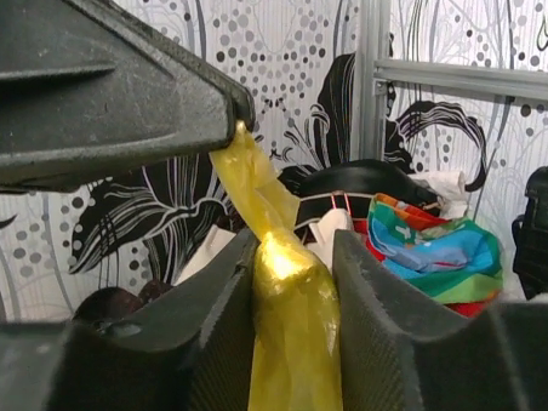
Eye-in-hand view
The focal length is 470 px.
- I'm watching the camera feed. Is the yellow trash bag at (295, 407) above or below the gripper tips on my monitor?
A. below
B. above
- A
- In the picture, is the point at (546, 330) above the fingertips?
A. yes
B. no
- B
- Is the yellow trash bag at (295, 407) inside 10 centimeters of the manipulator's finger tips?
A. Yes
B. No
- A
